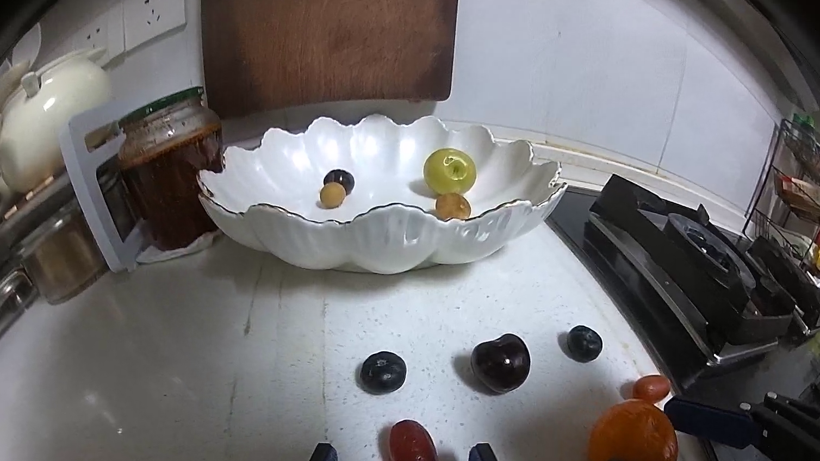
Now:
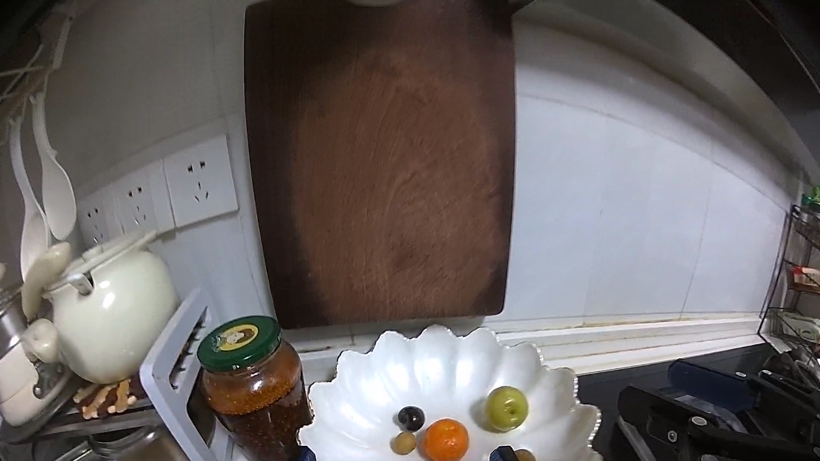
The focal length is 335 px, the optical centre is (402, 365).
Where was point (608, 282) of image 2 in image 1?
[571, 103]
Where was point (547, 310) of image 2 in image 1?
[503, 117]
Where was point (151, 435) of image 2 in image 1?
[61, 221]
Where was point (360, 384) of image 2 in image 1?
[284, 152]
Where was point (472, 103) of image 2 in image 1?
out of view
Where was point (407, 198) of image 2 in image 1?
out of view
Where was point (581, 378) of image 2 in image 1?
hidden
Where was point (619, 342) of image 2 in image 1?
[587, 172]
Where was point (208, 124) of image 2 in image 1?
out of view
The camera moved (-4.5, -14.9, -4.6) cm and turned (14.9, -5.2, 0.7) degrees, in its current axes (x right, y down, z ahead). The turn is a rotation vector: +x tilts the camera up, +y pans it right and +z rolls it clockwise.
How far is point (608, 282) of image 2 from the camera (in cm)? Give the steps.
Match in image 1: (571, 103)
Lens distortion: too large to triangulate
Depth ≈ 41.2 cm
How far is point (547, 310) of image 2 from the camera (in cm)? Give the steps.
Match in image 1: (503, 117)
Lens distortion: too large to triangulate
Depth ≈ 43.3 cm
